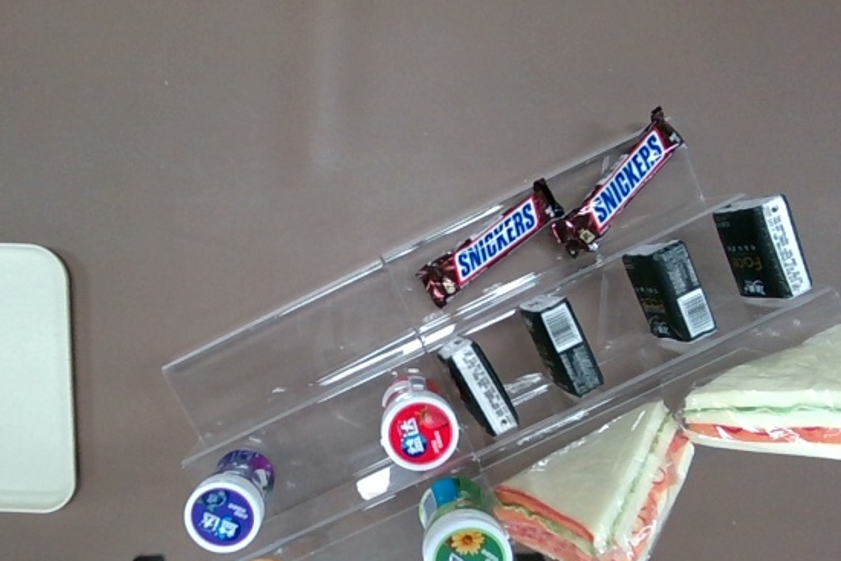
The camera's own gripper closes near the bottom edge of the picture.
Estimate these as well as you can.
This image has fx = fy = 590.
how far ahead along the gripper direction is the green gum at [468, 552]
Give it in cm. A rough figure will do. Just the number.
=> 20
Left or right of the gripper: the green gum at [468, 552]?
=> right
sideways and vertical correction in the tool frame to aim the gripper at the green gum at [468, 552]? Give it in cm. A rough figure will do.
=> right: 6 and down: 9
